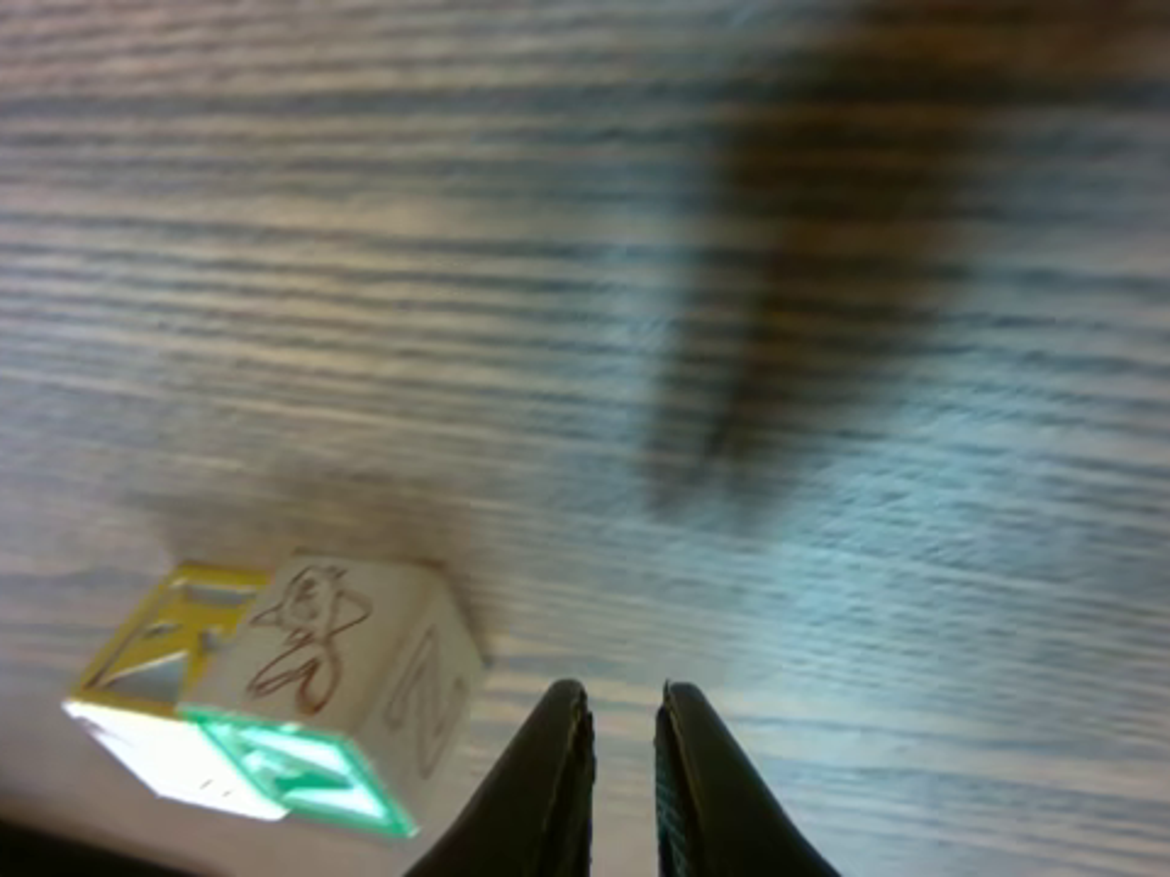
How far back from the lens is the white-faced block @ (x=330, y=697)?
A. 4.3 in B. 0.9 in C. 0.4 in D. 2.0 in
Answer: A
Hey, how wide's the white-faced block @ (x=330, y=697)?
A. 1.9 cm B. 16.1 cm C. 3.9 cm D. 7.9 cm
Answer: C
